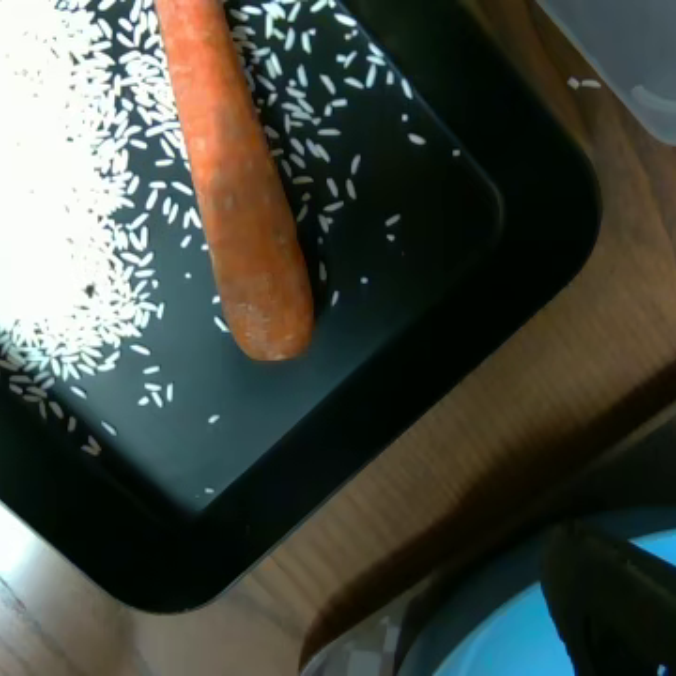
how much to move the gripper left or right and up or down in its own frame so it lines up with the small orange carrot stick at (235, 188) left by 0.005 m, then up by 0.033 m
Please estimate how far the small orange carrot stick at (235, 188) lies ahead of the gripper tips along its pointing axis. 0.108 m
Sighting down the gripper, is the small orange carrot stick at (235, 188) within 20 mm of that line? no
